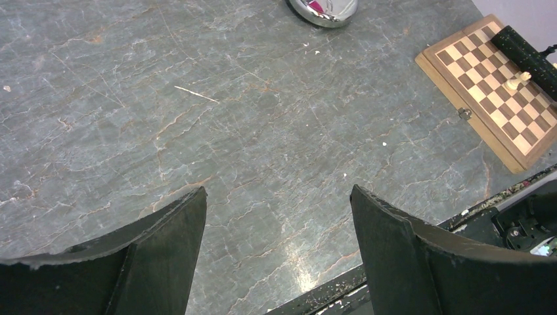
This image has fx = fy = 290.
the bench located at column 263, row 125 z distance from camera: 430 millimeters
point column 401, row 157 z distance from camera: 473 millimeters
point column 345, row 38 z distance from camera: 545 millimeters
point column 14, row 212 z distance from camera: 313 millimeters
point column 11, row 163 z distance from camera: 329 millimeters
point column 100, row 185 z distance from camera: 344 millimeters
